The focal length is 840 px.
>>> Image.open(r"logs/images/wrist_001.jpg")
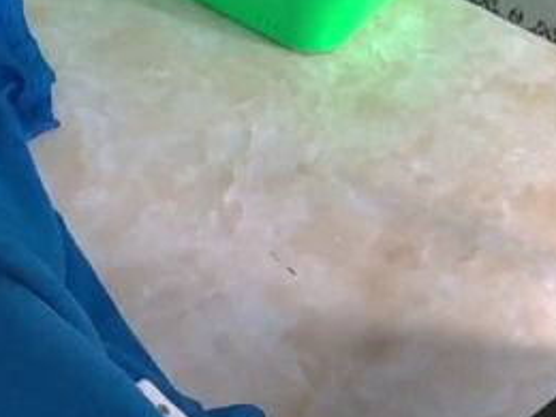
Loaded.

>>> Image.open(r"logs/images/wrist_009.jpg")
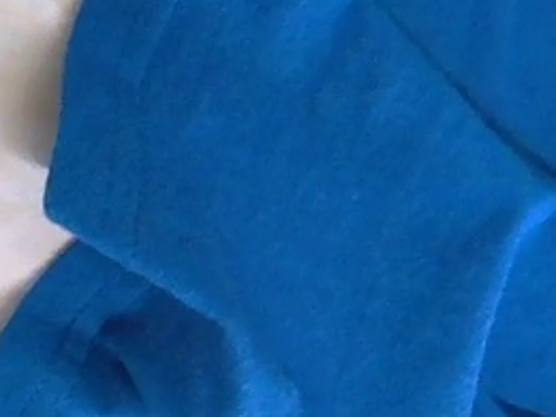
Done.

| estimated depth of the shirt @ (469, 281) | 21.0 centimetres |
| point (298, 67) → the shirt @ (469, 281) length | 6.8 centimetres |
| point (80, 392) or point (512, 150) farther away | Point (512, 150) |
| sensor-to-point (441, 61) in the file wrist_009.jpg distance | 22.3 centimetres |
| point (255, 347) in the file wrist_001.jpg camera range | 44.5 centimetres |
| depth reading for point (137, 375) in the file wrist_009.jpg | 17.8 centimetres |
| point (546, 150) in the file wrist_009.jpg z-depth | 24.5 centimetres |
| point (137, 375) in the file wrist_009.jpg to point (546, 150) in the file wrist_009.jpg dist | 13.7 centimetres |
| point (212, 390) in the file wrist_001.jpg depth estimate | 42.4 centimetres |
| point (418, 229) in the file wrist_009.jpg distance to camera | 20.8 centimetres |
